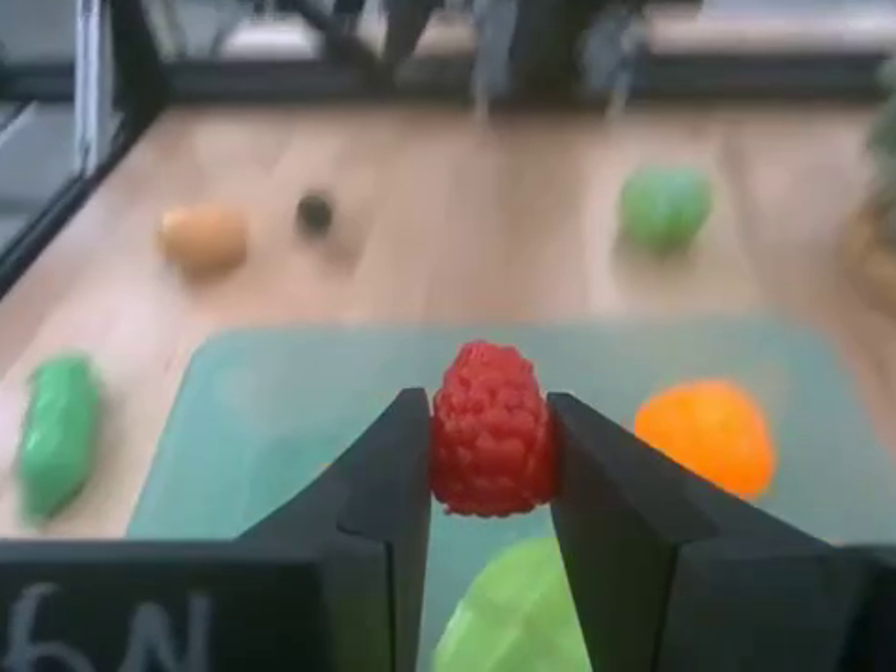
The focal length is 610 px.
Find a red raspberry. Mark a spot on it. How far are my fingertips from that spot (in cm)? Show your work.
Where the fingertips would meet: at (482, 434), depth ≈ 10.9 cm
Red raspberry: at (493, 465), depth ≈ 9.1 cm
Forward = object depth − fingertip depth = 9.1 − 10.9 = -1.8 cm
Right of the fingertips ≈ 0.0 cm
Down from the fingertips ≈ 0.2 cm
Distance = √(forward² + right² + down²) = √((-1.8)² + 0.0² + 0.2²) = 1.8 cm
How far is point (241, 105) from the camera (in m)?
0.55
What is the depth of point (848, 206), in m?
0.39
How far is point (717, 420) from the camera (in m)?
0.23
